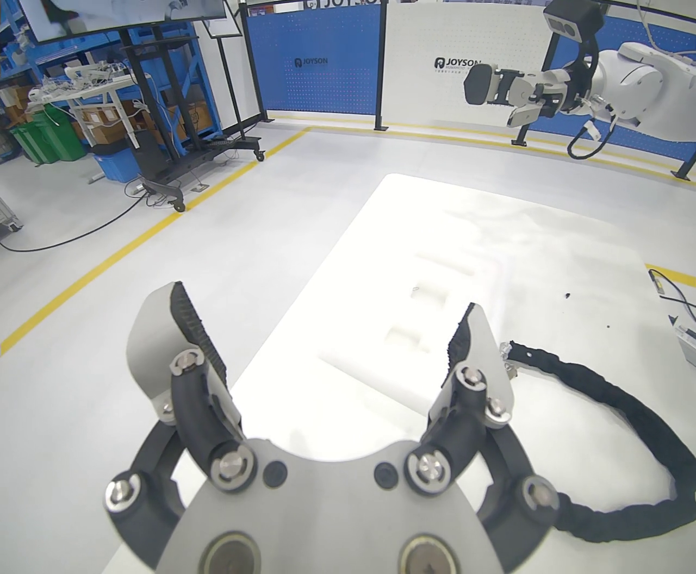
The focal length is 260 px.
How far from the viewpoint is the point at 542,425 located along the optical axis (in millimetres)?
287

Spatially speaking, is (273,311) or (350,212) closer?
(273,311)

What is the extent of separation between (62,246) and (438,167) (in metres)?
2.910

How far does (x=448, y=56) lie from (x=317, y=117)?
1581 millimetres

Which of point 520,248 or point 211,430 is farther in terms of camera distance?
point 520,248

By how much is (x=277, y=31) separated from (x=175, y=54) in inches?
47.36

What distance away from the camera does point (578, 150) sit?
2301 millimetres

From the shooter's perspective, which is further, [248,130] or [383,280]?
[248,130]

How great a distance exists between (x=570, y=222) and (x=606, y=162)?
2782 mm

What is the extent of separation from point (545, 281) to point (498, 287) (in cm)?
13.9

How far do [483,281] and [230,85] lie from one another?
3302 millimetres

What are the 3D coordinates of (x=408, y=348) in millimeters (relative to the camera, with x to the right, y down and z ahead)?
(99, 72, 339)

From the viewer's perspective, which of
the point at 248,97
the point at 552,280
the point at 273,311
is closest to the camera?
the point at 552,280

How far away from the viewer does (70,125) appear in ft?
9.159

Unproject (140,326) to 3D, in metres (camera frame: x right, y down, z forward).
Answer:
(-0.067, 0.012, 0.089)

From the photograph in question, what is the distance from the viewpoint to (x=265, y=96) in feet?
10.559

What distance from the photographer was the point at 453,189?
0.667 meters

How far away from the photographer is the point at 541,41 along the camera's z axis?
6.282 ft

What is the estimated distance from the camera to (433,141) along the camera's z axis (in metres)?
2.653

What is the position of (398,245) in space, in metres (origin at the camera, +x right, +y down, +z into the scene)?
(0.117, -0.083, 0.461)

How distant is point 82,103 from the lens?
2.084 m

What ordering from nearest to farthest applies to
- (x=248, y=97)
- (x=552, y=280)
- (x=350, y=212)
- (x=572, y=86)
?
(x=572, y=86), (x=552, y=280), (x=350, y=212), (x=248, y=97)

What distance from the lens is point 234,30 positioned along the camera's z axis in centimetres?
219.7
